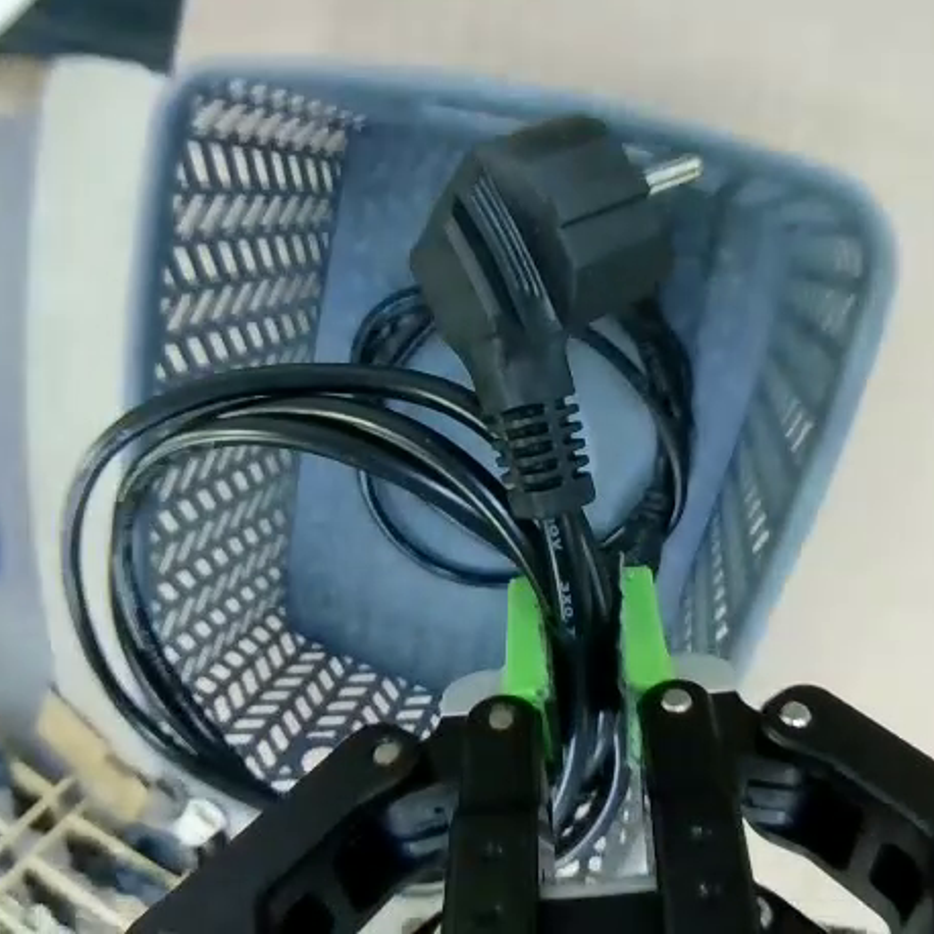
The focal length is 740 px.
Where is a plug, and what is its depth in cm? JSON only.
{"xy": [545, 239], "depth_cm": 10.4}
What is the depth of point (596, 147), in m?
0.104
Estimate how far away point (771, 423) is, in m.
0.243
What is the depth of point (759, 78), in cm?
25.9
